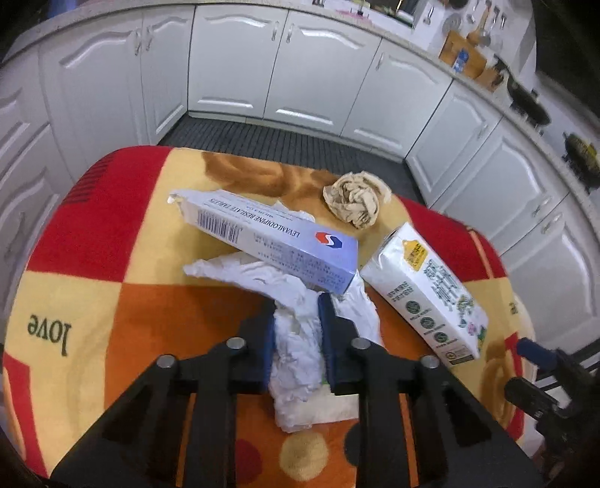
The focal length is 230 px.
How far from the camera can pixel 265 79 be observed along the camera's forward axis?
3.119 feet

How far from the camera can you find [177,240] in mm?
154

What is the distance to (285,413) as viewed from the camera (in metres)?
0.096

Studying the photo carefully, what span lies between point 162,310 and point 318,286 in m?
0.099

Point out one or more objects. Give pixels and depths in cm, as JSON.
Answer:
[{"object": "milk carton", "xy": [424, 289], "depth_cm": 13.4}, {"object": "long pale-blue medicine box", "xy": [263, 237], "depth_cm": 12.1}, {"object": "blanket", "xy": [113, 240], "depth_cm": 13.8}, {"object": "brown crumpled paper ball", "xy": [354, 203], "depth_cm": 17.0}]

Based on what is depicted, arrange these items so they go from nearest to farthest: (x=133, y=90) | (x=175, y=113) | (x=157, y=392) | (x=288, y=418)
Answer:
(x=157, y=392)
(x=288, y=418)
(x=133, y=90)
(x=175, y=113)

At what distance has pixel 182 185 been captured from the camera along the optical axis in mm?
182

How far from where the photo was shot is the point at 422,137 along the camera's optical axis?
1134mm

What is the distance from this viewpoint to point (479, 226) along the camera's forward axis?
2.388ft

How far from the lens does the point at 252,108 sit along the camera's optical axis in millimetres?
1096

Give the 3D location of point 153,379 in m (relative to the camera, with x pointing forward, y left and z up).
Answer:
(0.055, 0.047, -0.044)

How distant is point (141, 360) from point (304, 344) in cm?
10.1

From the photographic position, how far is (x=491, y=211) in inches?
26.15

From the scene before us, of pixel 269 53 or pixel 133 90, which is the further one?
pixel 269 53

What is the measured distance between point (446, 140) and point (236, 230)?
126.4 centimetres

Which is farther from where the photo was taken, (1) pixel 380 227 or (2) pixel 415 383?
(1) pixel 380 227

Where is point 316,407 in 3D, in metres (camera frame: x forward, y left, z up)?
(0.101, -0.010, -0.086)

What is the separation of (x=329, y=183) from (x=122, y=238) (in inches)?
7.66
